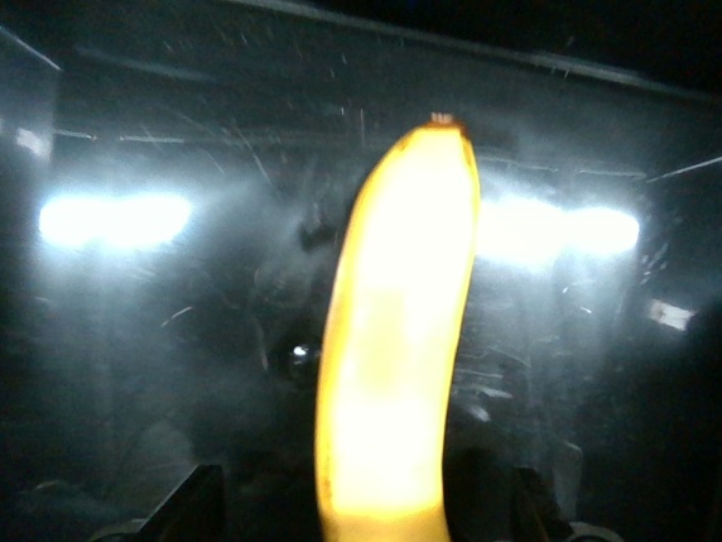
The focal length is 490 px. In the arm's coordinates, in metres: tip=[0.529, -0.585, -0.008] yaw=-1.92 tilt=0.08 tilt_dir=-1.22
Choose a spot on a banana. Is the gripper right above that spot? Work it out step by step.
Banana: at (399, 354)
Where the gripper would land: (367, 493)
Offset right in the picture ≈ 0.009 m
Offset up in the picture ≈ 0.051 m
Picture right, in the arm's axes = (cos(yaw), sin(yaw)) = (cos(-1.92), sin(-1.92)) = (-0.342, -0.940)
Picture up, in the arm's axes = (-sin(yaw), cos(yaw)) = (0.940, -0.342)
Move = offset right × picture right + offset up × picture up = 0.009 × (-0.342, -0.940) + 0.051 × (0.940, -0.342) = (0.045, -0.026) m
Goal = tip + move = (0.529, -0.585) + (0.045, -0.026) = (0.574, -0.611) m
Length of the move = √(0.045² + (-0.026)²) = 0.052 m
Lined up (within 0.02 m)? 0.052 ≥ 0.02, so no
